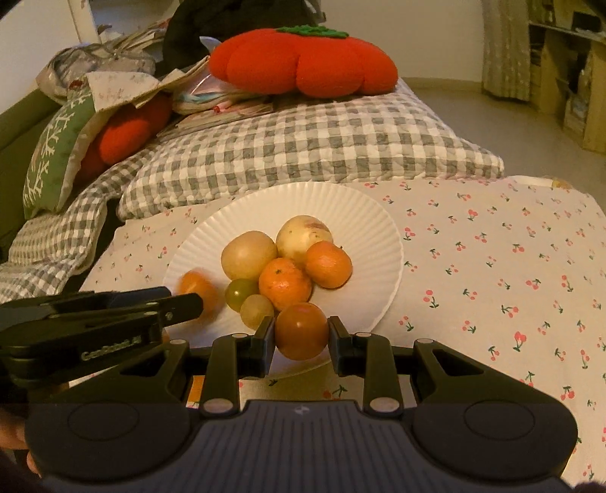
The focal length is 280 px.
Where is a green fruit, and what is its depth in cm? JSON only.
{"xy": [238, 290], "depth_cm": 21.6}
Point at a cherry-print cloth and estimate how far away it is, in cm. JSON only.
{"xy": [503, 280], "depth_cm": 20.9}
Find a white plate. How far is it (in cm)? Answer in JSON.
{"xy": [360, 226], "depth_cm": 24.5}
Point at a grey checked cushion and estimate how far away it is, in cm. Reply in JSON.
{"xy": [373, 137], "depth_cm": 33.2}
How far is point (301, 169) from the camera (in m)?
0.354
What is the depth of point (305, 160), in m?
0.349
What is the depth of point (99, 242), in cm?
38.7
